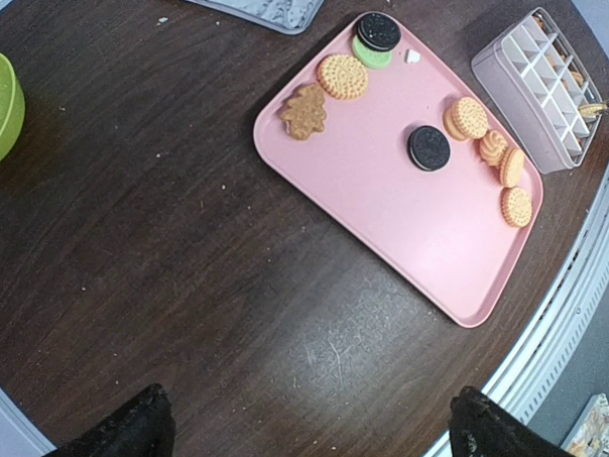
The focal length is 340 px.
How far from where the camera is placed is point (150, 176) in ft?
0.863

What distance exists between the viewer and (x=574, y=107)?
13.18 inches

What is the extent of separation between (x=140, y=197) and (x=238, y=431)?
8.77 inches

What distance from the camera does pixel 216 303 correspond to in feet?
0.886

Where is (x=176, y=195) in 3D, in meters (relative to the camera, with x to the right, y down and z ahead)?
(-0.106, -0.028, 0.267)

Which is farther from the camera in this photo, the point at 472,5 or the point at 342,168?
the point at 472,5

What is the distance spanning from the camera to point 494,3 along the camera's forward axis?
0.379 meters

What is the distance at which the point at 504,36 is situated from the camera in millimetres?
304

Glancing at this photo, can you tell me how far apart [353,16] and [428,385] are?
401mm

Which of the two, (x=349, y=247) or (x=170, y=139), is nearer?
(x=170, y=139)

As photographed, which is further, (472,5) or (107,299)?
(472,5)

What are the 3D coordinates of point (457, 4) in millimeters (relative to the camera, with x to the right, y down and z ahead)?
(204, -303, 358)

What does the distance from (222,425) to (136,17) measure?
1.295ft

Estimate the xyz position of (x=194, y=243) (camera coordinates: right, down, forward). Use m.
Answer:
(-0.091, 0.012, 0.269)

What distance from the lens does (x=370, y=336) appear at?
0.300m

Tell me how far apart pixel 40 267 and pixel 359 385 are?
1.020ft

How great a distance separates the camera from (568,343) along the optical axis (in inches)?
14.63

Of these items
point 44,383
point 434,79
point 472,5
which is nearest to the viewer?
point 44,383

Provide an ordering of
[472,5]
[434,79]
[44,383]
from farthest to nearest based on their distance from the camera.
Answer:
[472,5], [434,79], [44,383]

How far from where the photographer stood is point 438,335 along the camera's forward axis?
318 mm

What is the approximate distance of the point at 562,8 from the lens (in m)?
0.438

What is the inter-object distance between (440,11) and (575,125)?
238 mm

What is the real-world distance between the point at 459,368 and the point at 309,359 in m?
0.174
